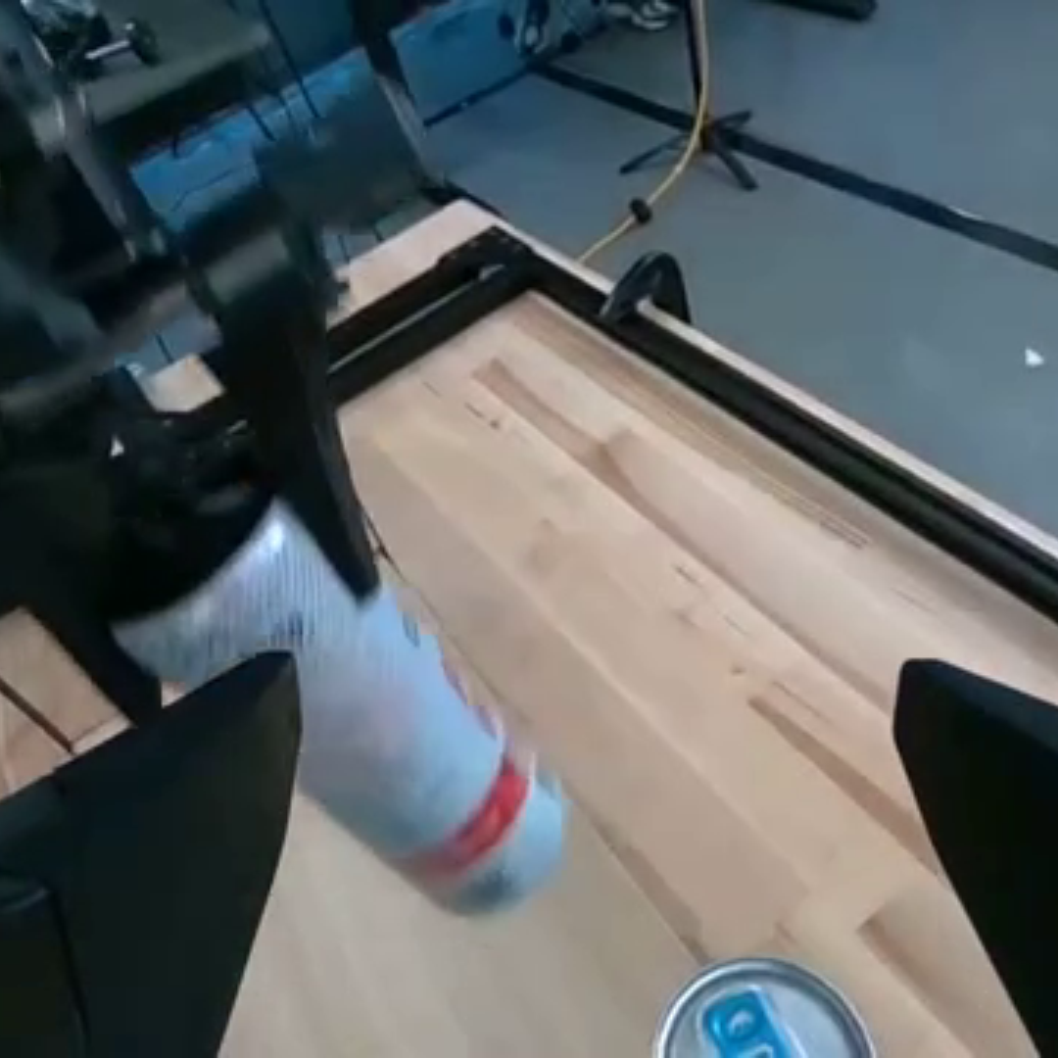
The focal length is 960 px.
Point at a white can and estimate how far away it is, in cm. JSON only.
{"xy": [418, 777], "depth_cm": 26.1}
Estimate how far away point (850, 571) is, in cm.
52.0
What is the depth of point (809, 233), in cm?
224.8
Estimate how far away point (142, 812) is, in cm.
6.9
